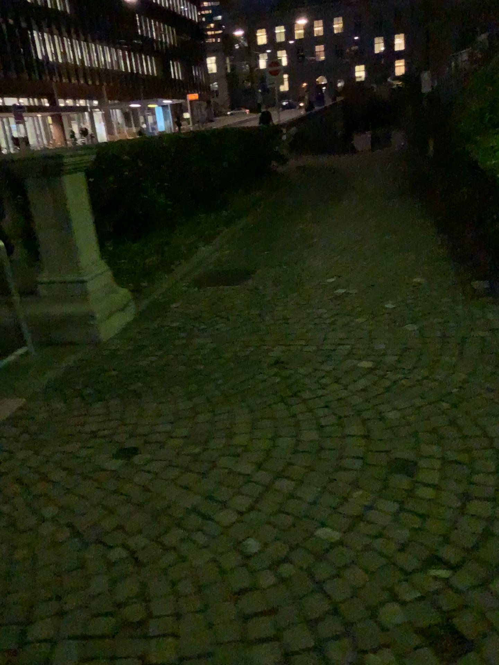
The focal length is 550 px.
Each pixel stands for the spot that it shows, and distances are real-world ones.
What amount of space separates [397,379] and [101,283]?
252cm

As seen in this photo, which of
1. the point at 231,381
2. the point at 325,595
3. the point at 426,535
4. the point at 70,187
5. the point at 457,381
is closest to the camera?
the point at 325,595

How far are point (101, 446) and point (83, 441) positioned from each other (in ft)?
0.44

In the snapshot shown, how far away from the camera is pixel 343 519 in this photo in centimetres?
207

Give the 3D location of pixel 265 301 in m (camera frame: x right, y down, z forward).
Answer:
(0.14, -0.21, 4.73)

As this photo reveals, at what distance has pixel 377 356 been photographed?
344 cm

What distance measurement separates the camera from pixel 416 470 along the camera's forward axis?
2.32m

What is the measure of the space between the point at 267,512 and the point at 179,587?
47cm

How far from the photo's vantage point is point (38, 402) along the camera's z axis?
134 inches

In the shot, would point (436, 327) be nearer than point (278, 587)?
No

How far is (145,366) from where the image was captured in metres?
3.75

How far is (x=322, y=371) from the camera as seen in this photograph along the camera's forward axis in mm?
3309

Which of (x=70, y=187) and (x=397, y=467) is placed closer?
(x=397, y=467)

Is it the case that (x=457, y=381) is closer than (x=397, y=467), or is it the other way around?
(x=397, y=467)

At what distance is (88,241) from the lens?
4.32 meters

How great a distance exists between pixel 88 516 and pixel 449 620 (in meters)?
1.42

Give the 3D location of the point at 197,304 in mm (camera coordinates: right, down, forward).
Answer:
(-456, -191, 4934)

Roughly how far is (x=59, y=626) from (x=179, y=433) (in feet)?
3.85

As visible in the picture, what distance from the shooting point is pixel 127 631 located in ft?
5.60

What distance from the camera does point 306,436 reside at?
8.71 feet

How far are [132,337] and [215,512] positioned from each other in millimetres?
2324

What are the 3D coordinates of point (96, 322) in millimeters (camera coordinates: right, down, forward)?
(-1206, -25, 4359)

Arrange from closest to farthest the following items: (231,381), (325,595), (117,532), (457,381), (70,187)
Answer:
(325,595) → (117,532) → (457,381) → (231,381) → (70,187)
